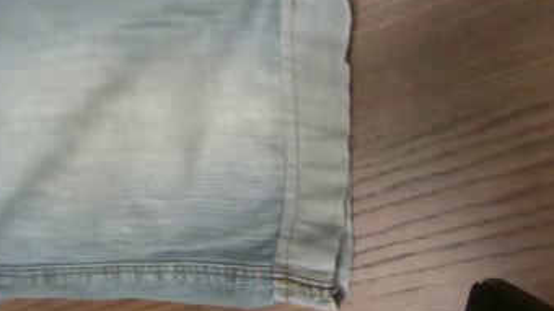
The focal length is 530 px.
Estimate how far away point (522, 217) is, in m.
0.251
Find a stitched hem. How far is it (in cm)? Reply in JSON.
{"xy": [315, 236], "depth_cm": 27.5}
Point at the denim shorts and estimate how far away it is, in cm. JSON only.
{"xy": [39, 121], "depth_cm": 32.5}
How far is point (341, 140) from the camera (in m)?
0.267
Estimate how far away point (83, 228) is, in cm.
32.5
